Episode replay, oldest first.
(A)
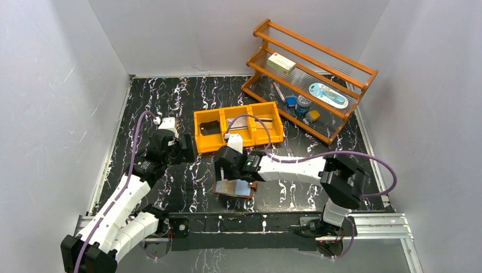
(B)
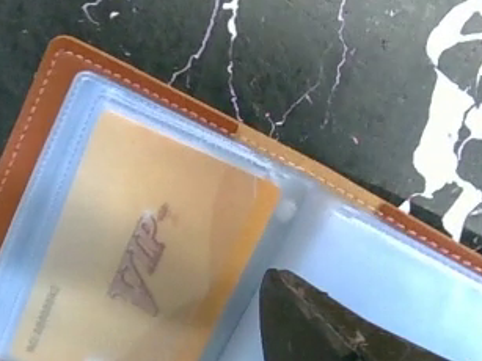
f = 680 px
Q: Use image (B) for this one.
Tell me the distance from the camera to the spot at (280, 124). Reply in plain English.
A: The spot at (280, 124) lies at roughly 19.2 cm from the camera.
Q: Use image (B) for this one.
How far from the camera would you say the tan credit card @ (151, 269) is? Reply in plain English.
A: The camera depth at the tan credit card @ (151, 269) is 19.5 cm.
